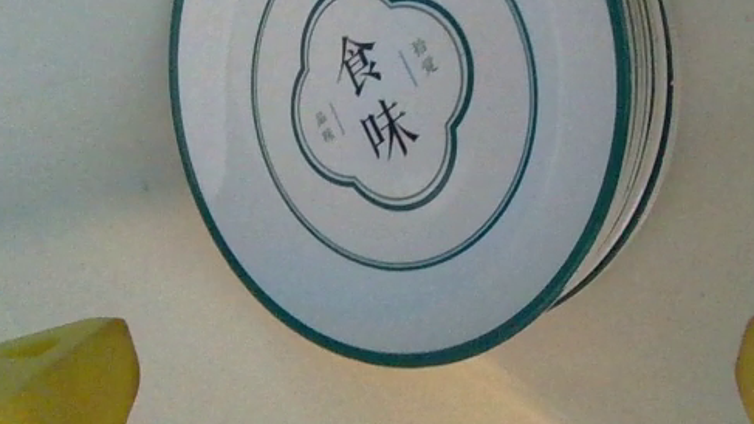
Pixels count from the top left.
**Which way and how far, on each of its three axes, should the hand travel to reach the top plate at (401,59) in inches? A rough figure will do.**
Left by 0 inches / up by 0 inches / forward by 5 inches

